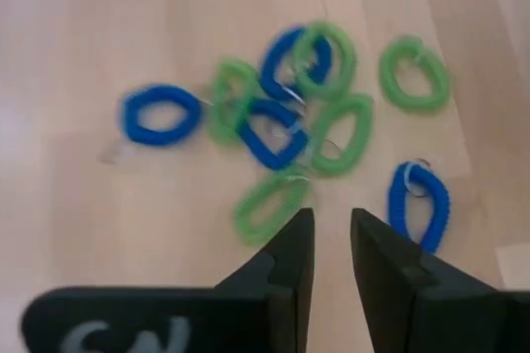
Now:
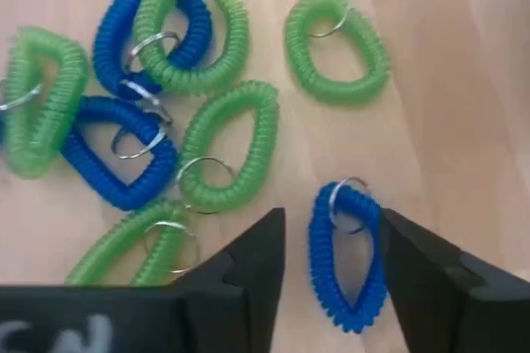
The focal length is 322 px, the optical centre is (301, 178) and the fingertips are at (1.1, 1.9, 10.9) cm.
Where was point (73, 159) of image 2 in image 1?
[244, 136]
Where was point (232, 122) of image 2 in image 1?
[342, 119]
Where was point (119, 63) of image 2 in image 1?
[275, 79]
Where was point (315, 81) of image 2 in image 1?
[398, 95]
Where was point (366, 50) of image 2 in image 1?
[435, 77]
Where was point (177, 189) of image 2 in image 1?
[305, 158]
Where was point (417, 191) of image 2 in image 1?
[467, 173]
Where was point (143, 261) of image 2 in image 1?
[278, 203]
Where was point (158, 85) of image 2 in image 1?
[299, 93]
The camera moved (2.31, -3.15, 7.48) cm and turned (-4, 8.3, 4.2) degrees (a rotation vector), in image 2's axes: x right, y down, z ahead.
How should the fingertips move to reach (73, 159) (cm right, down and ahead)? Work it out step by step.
Same point in image 1: (244, 136)
Lens distortion: small
Corrected for the turn = (244, 136) rotated by (4, -8.3, -4.2) degrees = (189, 117)
Disparity in x = 189 - 73 = 116 px
Pixels from centre = 189 - 301 = -112 px
Depth = (focal length × move right - pixels from centre × move ahead) / disparity = (322 × 2.31 - (-112) × 7.48) / 116 = (743.82 - (-837.76)) / 116 = 1581.58 / 116 = 13.6 cm
Right of the camera ≈ -9.8 cm
Down from the camera ≈ -0.8 cm
Offset = (right, down, depth) - fingertips = (-9.8, -0.8, 13.6) - (1.1, 1.9, 10.9) = (-10.9, -2.7, 2.7) cm
Between the fingers? no
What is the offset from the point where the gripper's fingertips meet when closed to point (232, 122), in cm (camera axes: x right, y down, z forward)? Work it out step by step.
Same point in image 1: (342, 119)
Lens distortion: small
Corrected for the turn = (342, 119) rotated by (4, -8.3, -4.2) degrees = (290, 95)
Disparity in x = 290 - 232 = 58 px
Pixels from centre = 290 - 301 = -11 px
Depth = (focal length × move right - pixels from centre × move ahead) / disparity = (322 × 2.31 - (-11) × 7.48) / 58 = (743.82 - (-82.28)) / 58 = 826.1 / 58 = 14.2 cm
Right of the camera = (x - centre x) × depth / focal length = (232 - 301) × 14.2 / 322 = -3.0 cm
Down from the camera = (y - centre y) × depth / focal length = (122 - 178) × 14.2 / 322 = -2.5 cm
Offset = (right, down, depth) - fingertips = (-3.0, -2.5, 14.2) - (1.1, 1.9, 10.9) = (-4.1, -4.4, 3.3) cm
Between the fingers? no
